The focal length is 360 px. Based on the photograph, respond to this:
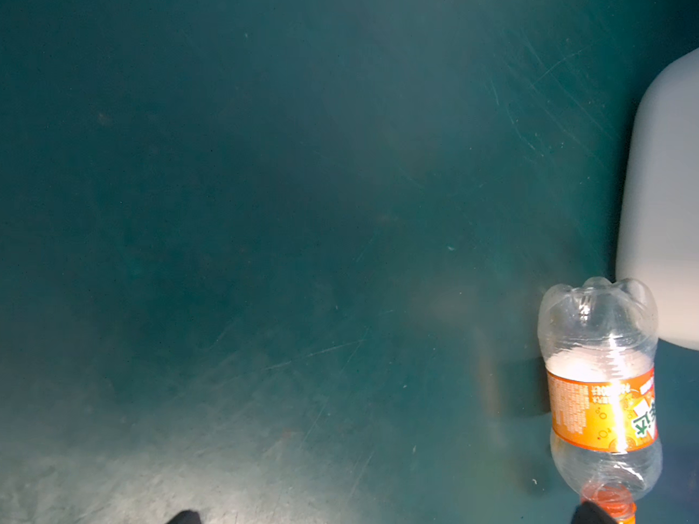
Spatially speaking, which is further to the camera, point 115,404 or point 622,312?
point 622,312

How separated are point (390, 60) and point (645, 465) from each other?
0.248 m

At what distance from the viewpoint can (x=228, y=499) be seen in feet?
0.482

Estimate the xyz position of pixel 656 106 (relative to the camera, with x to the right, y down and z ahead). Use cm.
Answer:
(20.8, -9.7, 23.7)

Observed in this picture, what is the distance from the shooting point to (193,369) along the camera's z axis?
144mm

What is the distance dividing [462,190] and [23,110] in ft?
0.590

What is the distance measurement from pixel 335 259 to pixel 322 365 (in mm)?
46

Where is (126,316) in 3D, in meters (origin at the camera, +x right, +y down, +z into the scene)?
(-0.079, 0.019, 0.136)

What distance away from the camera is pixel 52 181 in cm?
13.1

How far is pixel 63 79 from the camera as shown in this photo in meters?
0.133

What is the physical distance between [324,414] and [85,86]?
145 millimetres

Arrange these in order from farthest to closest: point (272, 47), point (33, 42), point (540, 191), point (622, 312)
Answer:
point (540, 191), point (622, 312), point (272, 47), point (33, 42)

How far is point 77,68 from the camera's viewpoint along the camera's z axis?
0.135 metres

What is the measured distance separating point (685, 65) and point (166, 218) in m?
0.318

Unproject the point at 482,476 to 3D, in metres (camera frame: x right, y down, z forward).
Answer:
(0.082, 0.124, 0.205)

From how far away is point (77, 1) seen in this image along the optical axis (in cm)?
13.6

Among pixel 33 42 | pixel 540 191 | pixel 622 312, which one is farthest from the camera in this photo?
pixel 540 191

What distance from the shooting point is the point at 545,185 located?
0.230 meters

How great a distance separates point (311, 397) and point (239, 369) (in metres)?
0.035

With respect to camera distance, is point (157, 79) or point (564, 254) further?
point (564, 254)

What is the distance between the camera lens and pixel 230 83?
0.505 feet

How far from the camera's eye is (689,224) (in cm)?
20.5

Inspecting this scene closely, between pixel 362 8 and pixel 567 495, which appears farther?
pixel 567 495
